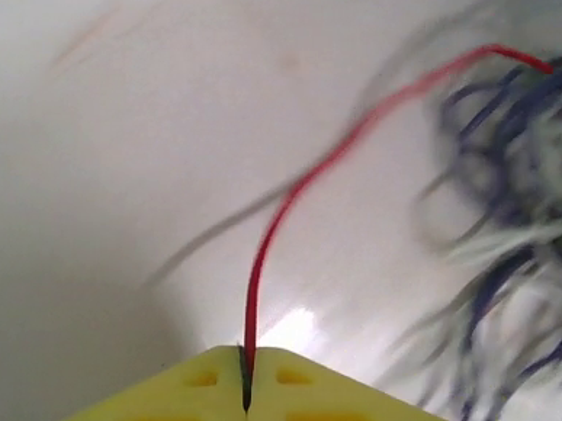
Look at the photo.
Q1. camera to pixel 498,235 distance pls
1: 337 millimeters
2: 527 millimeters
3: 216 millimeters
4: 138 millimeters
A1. 4

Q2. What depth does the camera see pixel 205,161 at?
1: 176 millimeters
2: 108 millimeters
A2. 2

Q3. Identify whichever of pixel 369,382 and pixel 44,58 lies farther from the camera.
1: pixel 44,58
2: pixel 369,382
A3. 2

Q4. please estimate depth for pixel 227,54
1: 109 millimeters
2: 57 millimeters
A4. 1

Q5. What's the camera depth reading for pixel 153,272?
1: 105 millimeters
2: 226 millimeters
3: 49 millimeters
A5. 1

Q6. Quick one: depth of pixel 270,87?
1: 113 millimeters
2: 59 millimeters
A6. 1

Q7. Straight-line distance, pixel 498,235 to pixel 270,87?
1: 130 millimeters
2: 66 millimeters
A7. 2

